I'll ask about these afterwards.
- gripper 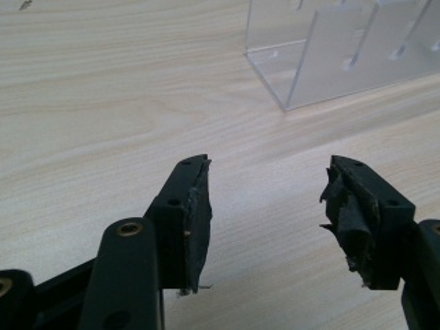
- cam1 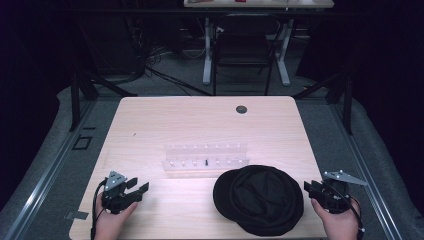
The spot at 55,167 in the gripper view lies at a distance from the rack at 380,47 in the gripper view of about 0.202 m.
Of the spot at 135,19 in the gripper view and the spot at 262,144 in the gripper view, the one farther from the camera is the spot at 135,19 in the gripper view.
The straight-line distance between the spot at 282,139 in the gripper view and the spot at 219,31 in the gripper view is 0.118 m.
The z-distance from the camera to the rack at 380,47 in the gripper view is 0.177 m.
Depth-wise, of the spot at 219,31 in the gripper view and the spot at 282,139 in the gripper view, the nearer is the spot at 282,139 in the gripper view.
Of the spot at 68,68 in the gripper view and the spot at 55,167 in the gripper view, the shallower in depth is the spot at 55,167 in the gripper view.
